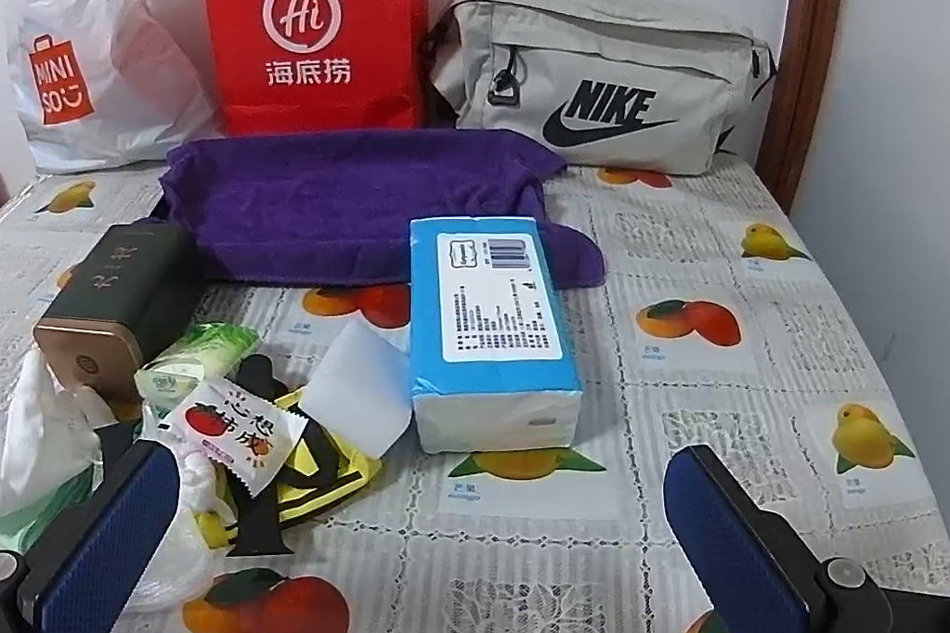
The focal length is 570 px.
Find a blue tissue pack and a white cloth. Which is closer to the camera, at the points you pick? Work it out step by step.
Blue tissue pack: pixel (486, 328), depth ≈ 31.1 cm
White cloth: pixel (38, 441), depth ≈ 25.8 cm
Comparison: 25.8 < 31.1
Closer: white cloth
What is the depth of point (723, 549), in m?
0.077
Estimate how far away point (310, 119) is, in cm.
60.7
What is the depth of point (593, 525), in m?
0.271
